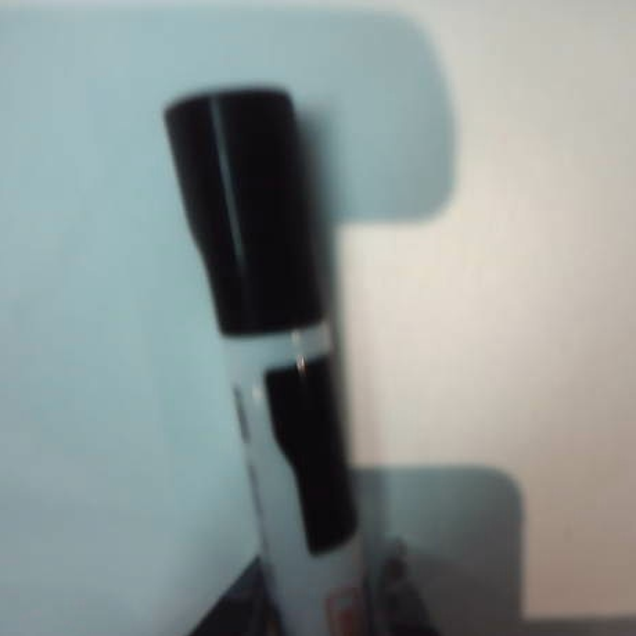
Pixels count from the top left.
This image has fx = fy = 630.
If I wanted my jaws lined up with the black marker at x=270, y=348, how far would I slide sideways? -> left 6 mm
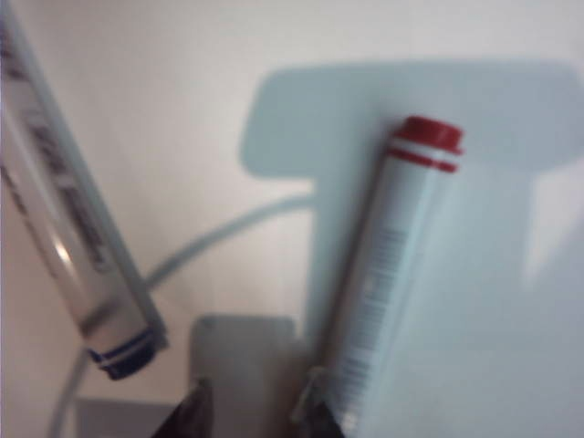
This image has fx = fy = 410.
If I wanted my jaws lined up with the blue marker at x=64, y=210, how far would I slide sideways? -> left 50 mm
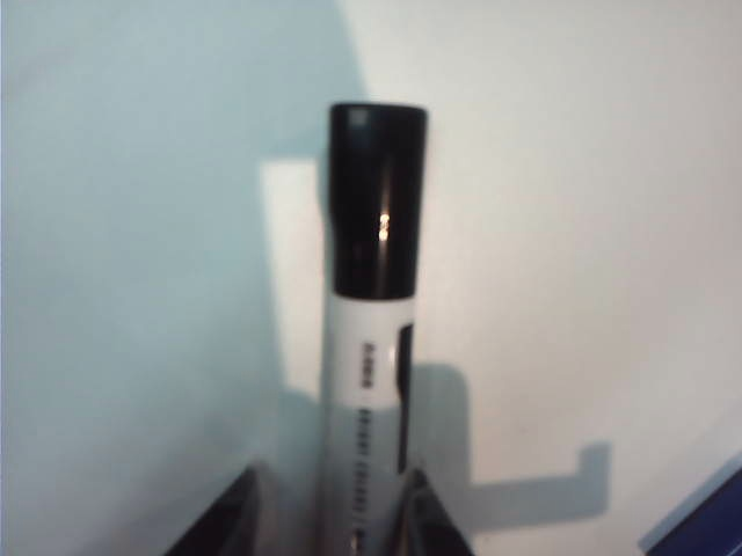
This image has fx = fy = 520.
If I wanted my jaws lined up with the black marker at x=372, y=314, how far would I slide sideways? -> right 8 mm
